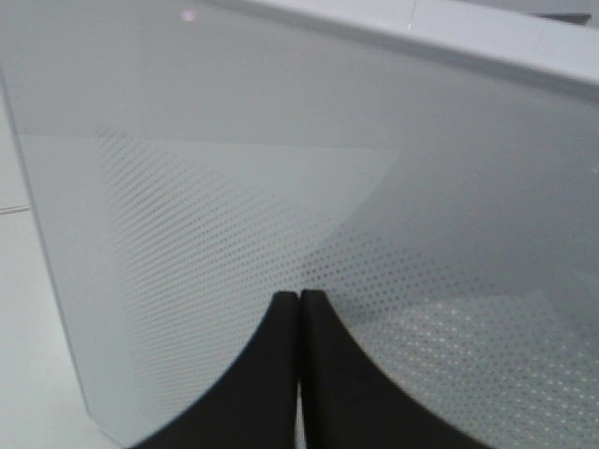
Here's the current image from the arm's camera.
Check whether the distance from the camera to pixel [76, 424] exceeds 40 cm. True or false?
false
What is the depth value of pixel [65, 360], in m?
0.328 m
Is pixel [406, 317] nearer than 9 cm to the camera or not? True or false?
false
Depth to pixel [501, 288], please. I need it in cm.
10.1 cm
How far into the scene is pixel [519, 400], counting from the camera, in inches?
4.3 in
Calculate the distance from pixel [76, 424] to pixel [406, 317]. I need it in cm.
26.3 cm
